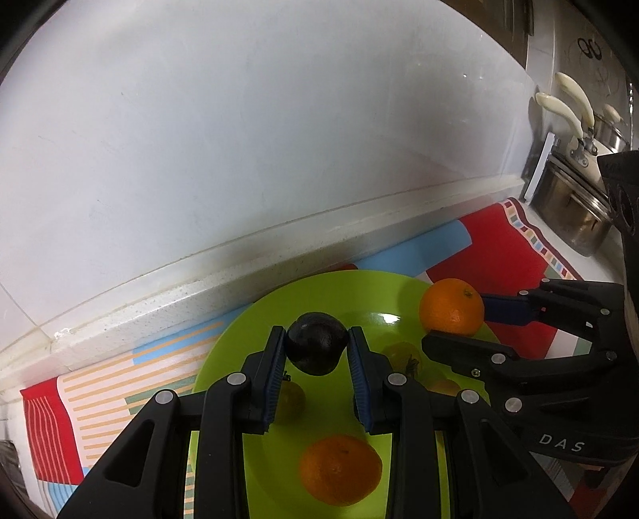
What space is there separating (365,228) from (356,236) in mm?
12

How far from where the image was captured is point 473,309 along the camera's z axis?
113 mm

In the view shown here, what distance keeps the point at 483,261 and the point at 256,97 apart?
25.8 cm

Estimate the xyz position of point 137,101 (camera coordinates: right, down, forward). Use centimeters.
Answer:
(-8.1, -7.7, 6.8)

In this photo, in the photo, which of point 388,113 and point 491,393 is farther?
point 388,113

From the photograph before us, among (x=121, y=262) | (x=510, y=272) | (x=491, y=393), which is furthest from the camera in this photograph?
(x=510, y=272)

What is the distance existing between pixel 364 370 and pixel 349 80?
0.15 metres

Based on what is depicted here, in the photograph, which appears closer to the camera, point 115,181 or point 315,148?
point 115,181

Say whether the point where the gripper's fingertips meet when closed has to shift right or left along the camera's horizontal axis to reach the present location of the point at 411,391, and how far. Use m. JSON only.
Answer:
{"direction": "right", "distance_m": 0.031}

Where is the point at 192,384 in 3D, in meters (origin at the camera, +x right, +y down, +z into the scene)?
(-0.084, 0.076, 0.137)

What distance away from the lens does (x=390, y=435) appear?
0.12m

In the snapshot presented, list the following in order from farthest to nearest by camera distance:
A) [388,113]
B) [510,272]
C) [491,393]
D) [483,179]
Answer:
[483,179] > [510,272] > [388,113] > [491,393]

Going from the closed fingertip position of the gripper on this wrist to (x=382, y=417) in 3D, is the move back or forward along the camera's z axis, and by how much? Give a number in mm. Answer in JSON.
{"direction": "back", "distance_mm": 66}

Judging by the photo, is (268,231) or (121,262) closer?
(121,262)

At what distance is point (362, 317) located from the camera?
0.17 m

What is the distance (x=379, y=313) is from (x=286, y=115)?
143 mm

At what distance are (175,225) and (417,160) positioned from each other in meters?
0.19

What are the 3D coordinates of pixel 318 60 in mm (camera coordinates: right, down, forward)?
(1, -112, 95)

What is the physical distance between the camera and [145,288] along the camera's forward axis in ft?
0.44

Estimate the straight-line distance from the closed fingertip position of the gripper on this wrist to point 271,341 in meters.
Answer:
0.04

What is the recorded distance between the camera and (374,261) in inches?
8.14

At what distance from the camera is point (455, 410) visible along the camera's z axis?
6.1 cm

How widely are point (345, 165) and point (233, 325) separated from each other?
13.2 centimetres

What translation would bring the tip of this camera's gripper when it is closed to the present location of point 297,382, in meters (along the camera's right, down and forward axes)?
(-0.012, 0.035, 0.012)

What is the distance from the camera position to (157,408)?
56mm

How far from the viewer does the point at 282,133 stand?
120 millimetres

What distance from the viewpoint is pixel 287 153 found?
0.13 meters
